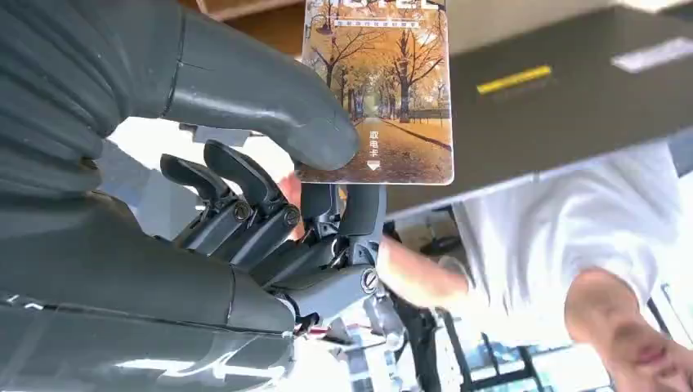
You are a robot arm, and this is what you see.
The distance from the camera to point (148, 152) is 482 millimetres.
